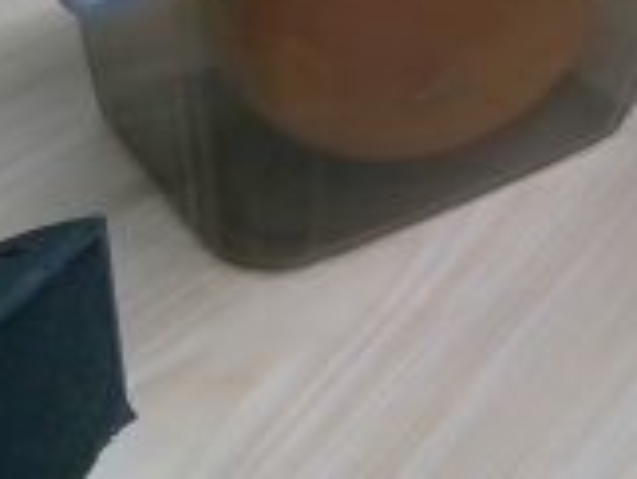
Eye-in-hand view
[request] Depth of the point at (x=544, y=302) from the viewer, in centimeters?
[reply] 27
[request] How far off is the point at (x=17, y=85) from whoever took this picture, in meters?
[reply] 0.35
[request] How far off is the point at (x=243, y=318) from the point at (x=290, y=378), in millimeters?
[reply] 27
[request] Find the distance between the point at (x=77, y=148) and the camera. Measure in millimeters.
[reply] 326
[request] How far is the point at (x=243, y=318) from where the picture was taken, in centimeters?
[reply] 27
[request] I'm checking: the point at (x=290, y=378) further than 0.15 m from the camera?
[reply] yes
